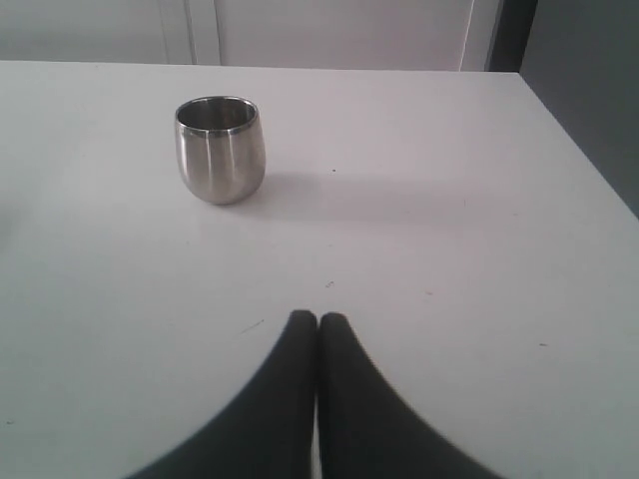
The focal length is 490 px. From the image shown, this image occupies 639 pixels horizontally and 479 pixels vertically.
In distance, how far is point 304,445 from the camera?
6.5cm

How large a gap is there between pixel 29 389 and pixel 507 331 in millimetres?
296

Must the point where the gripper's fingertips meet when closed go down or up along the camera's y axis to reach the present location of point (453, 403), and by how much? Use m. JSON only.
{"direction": "down", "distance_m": 0.074}

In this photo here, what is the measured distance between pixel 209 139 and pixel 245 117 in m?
0.06

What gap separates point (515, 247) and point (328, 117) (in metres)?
0.28

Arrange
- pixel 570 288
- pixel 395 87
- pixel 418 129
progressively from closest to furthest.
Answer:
pixel 570 288 < pixel 418 129 < pixel 395 87

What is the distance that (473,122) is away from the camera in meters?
0.57

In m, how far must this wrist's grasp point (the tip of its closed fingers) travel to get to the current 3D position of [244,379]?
0.19

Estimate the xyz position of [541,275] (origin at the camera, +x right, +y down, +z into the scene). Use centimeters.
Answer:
(16.6, 4.3, 36.9)

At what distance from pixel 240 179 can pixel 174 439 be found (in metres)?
0.21

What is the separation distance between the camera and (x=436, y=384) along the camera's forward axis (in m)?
0.29

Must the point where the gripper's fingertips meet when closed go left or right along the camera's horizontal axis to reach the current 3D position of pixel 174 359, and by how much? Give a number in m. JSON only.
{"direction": "left", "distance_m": 0.089}

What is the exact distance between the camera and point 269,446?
6.5cm

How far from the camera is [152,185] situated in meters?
0.46

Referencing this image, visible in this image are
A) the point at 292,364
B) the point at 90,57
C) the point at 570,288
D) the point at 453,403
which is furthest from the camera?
the point at 90,57

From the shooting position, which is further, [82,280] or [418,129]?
[418,129]

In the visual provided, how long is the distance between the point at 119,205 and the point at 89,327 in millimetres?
141

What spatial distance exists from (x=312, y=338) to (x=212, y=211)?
0.34 m

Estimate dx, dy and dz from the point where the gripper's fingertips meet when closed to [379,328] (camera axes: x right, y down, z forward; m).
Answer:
(0.041, 0.041, 0.206)

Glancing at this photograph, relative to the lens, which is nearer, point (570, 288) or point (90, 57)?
point (570, 288)

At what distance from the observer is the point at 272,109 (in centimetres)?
60.1

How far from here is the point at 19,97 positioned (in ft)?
2.03

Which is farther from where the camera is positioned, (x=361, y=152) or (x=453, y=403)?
(x=361, y=152)

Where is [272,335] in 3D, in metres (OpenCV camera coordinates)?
(-0.030, 0.077, 0.321)

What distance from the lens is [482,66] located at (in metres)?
1.13

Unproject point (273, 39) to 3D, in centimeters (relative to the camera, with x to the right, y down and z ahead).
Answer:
(-10.2, -40.2, 111.0)

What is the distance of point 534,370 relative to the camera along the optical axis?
30.2cm
